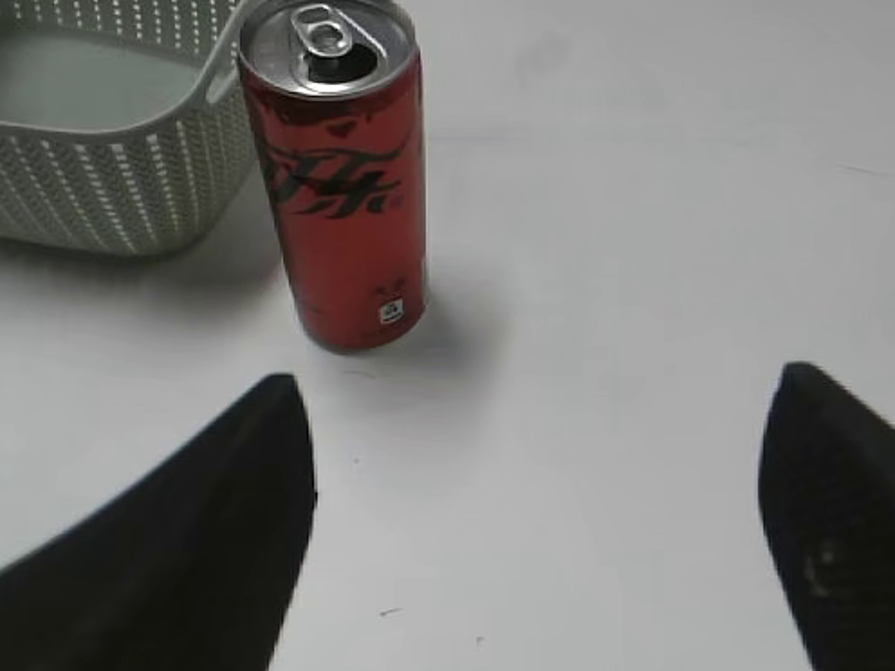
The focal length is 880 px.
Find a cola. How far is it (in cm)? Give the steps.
Pixel: (341, 174)
Edge pixels: (265, 184), (425, 146)
Size in pixels = sqrt((425 - 265)^2 + (184 - 146)^2) = 164 px
True size ≈ 5.3 cm
Distance from the camera = focal length * true size / size in pixels = 880 * 5.3 / 164 = 28.4 cm
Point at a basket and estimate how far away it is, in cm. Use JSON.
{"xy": [98, 202], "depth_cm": 33.2}
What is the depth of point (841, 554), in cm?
9.8
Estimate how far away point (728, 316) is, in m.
0.391
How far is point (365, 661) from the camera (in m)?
0.291
